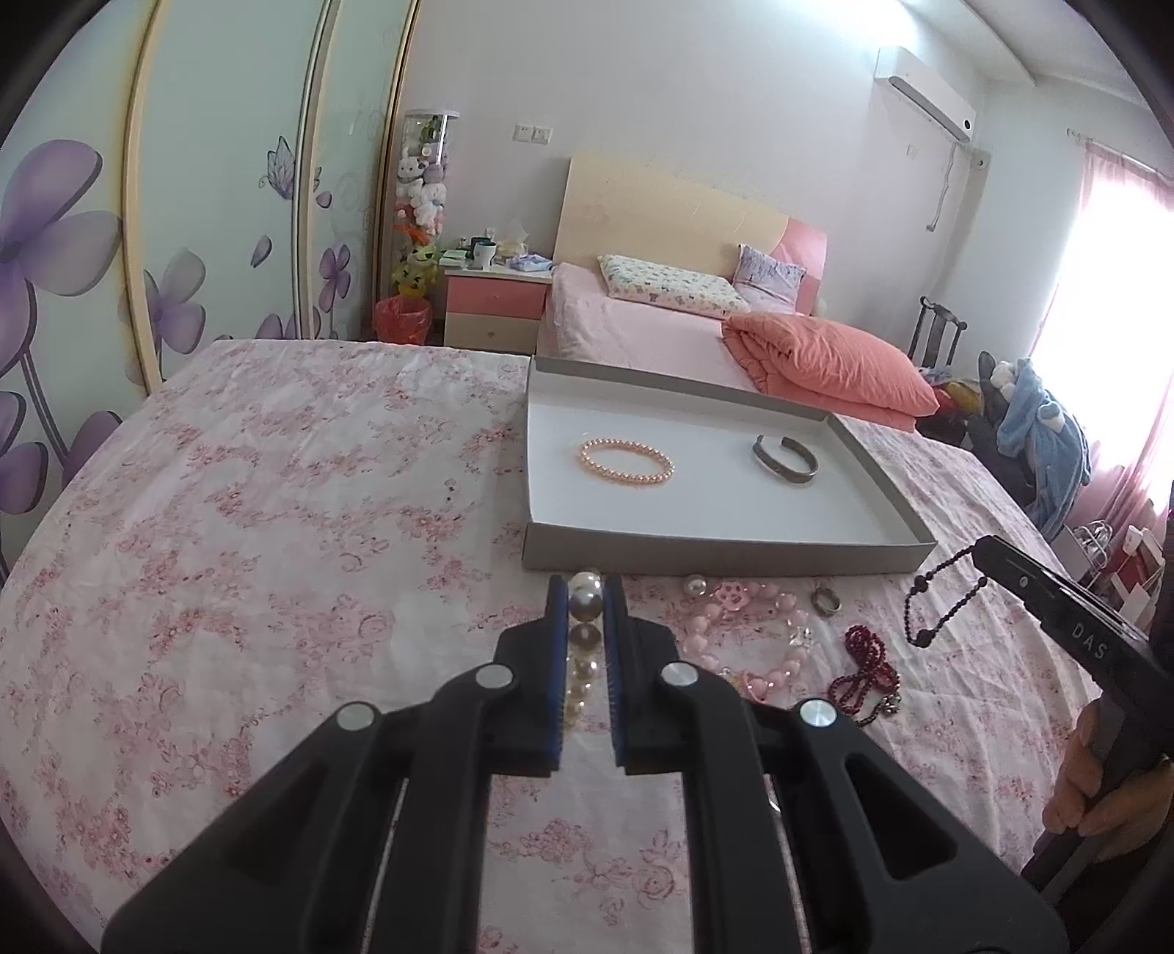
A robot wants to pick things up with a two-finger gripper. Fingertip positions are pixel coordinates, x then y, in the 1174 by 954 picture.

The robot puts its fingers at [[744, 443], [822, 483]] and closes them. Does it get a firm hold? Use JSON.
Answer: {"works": true}

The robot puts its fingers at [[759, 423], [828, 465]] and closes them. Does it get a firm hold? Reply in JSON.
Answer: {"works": false, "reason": "misses"}

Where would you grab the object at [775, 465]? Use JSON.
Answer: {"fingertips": [[745, 439], [823, 483]]}

